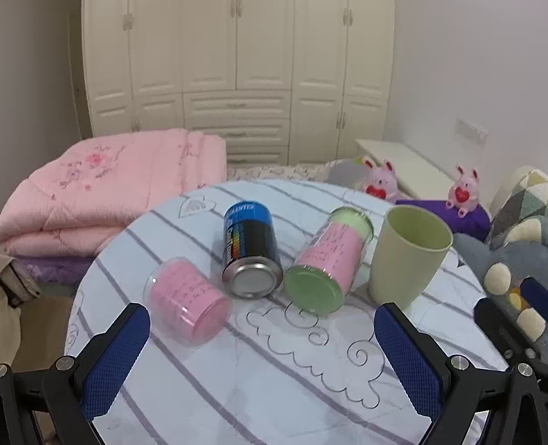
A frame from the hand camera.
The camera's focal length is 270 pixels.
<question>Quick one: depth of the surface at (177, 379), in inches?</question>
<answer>7.8 inches.</answer>
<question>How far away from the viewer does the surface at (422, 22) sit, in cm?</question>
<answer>120.4 centimeters.</answer>
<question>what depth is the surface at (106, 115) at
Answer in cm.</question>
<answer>169.5 centimeters.</answer>
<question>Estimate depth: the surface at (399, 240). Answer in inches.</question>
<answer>9.0 inches.</answer>
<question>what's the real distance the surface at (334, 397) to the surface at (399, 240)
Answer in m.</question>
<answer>0.151 meters.</answer>
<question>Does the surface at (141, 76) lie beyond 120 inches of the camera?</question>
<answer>No.</answer>
